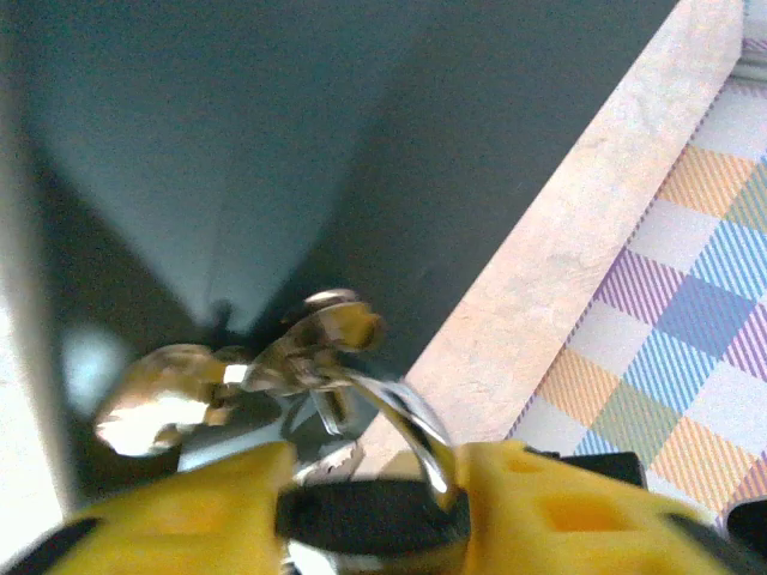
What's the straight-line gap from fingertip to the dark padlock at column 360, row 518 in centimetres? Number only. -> 1.4
